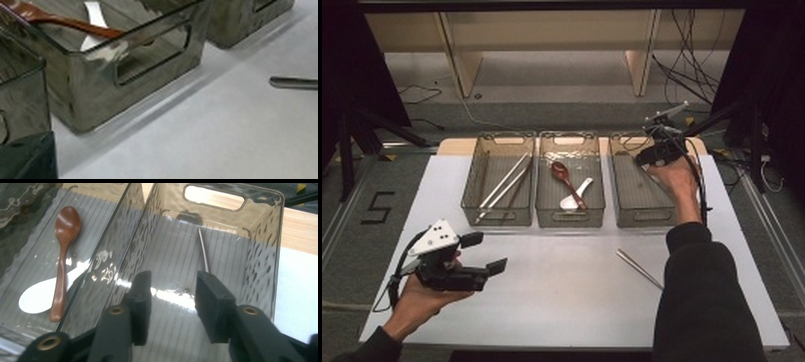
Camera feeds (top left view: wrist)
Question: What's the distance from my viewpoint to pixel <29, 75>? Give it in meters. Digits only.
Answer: 0.226

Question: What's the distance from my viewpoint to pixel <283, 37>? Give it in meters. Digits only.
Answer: 0.434

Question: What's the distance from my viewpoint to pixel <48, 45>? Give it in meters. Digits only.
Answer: 0.257

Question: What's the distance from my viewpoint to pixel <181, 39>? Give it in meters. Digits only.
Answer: 0.390

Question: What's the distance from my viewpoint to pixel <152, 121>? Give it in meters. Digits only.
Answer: 0.314

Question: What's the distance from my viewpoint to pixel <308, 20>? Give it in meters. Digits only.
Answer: 0.470

